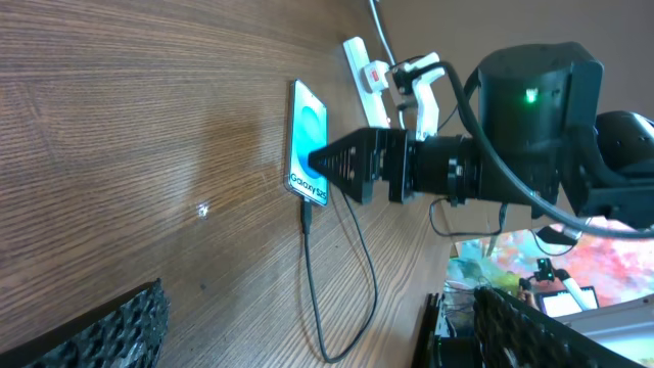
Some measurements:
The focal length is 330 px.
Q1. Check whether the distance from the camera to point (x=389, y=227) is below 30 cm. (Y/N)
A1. N

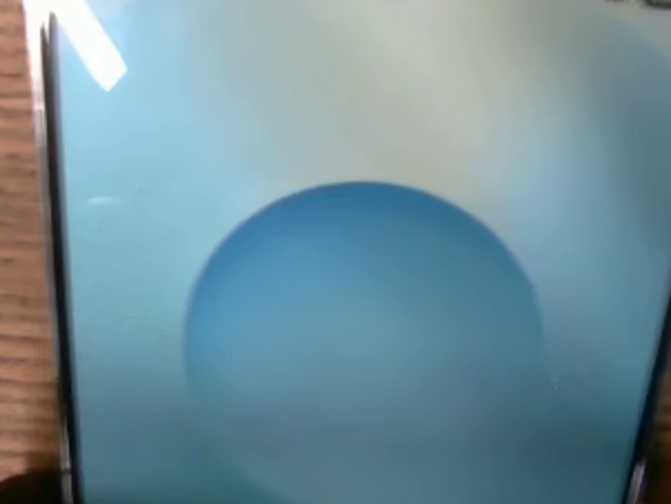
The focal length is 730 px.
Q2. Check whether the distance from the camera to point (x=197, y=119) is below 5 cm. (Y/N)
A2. N

